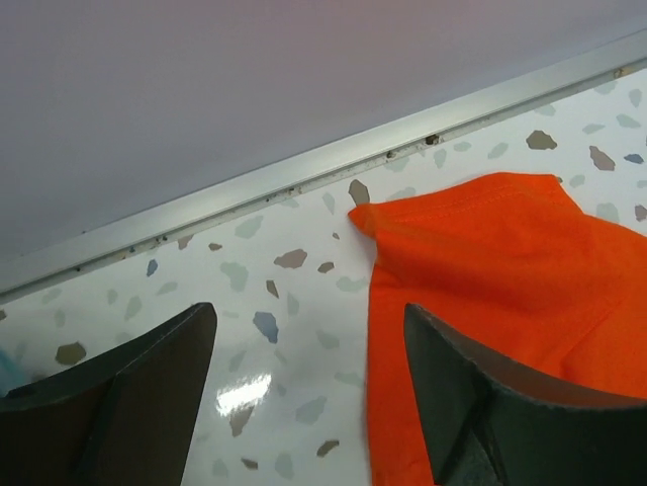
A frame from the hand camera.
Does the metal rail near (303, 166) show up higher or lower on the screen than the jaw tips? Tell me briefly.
In the photo, the metal rail near (303, 166) appears higher than the jaw tips.
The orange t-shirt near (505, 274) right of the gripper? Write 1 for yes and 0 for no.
1
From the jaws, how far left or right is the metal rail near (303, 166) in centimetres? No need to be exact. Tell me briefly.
1 cm to the left.
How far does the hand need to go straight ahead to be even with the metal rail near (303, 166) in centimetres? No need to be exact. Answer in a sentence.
It's 14 cm.
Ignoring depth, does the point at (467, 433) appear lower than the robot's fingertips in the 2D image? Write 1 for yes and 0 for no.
1.
